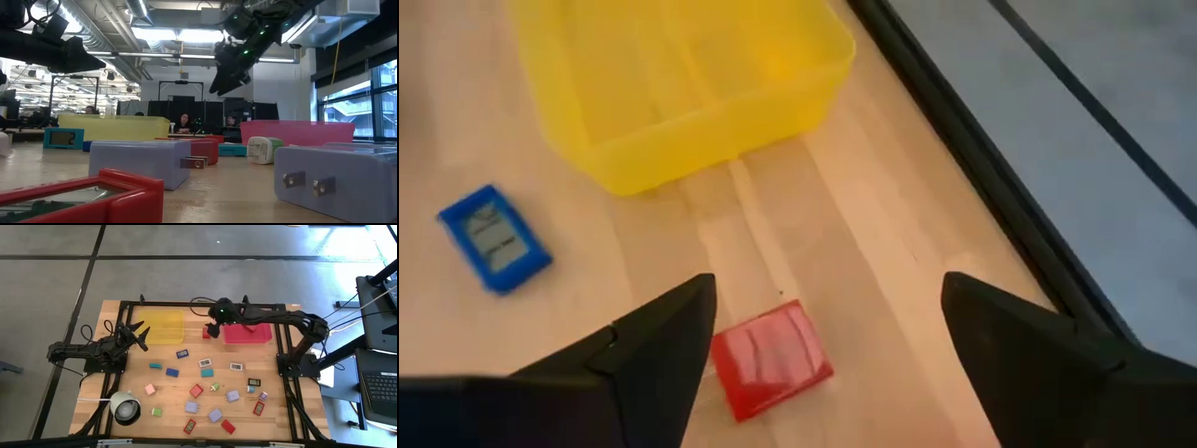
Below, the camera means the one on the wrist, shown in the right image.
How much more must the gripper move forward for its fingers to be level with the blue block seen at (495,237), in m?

roughly 0.13 m

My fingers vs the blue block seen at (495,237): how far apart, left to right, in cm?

left: 19 cm

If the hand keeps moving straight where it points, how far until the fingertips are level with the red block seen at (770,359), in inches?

roughly 3 in

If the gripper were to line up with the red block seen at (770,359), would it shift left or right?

left

